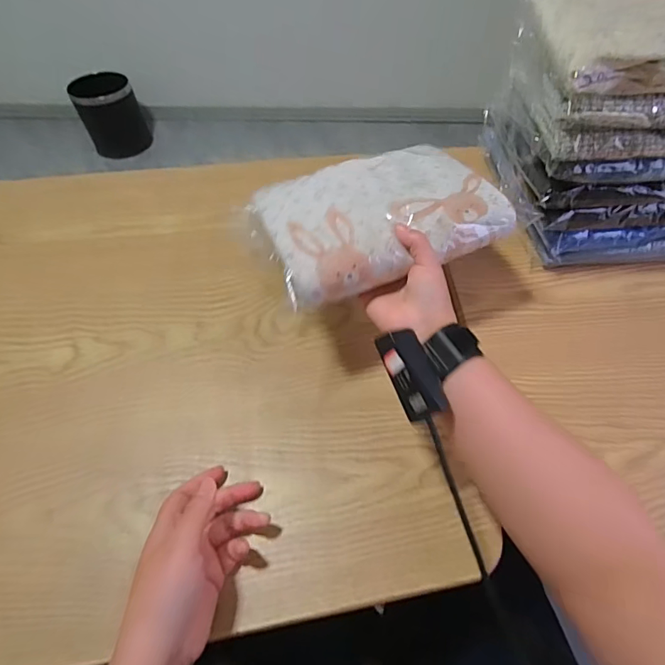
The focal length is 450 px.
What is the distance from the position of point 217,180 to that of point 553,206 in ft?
1.498

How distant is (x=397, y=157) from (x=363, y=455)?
340mm

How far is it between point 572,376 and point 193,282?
455 mm

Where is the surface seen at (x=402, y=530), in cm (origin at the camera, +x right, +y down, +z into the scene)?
(6.5, 16.9, 40.8)

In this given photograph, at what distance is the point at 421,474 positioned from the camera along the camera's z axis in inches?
16.91

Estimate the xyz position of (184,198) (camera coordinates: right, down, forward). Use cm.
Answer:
(-20.1, -19.2, 63.5)

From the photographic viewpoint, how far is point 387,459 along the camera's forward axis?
441 mm

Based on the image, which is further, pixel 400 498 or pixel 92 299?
pixel 92 299

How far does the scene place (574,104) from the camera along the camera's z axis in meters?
0.371

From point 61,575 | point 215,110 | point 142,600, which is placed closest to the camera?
point 142,600

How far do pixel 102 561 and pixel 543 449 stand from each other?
1.214ft

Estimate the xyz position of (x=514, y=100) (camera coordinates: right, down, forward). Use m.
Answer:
(0.236, -0.300, 0.521)

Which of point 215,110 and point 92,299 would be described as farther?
point 215,110

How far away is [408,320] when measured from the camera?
1.265 ft

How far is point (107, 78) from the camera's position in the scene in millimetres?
1820

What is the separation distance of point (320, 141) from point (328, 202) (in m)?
1.774

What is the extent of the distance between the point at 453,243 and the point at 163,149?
6.788 feet

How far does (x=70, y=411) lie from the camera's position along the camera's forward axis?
488 mm

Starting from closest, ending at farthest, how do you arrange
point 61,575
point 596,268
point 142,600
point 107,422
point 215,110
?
point 142,600 < point 61,575 < point 107,422 < point 596,268 < point 215,110

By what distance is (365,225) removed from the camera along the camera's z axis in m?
0.410

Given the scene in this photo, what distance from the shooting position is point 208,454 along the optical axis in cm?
45.3

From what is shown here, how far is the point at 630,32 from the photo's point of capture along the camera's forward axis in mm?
339

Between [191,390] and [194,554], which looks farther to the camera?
[191,390]
